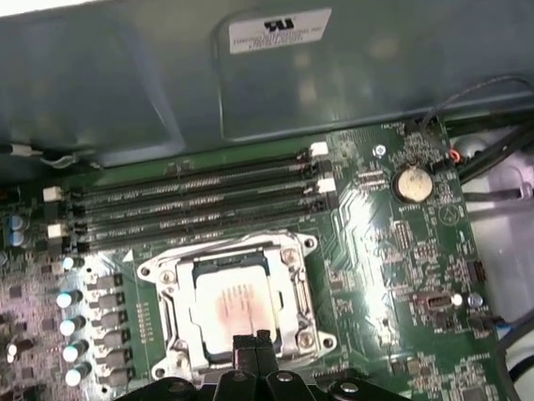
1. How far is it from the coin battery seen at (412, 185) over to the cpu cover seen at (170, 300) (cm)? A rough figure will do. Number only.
15
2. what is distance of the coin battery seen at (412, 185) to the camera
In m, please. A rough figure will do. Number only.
0.21
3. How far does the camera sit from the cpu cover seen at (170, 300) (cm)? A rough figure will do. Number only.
20
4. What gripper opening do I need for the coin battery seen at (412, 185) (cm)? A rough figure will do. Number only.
2
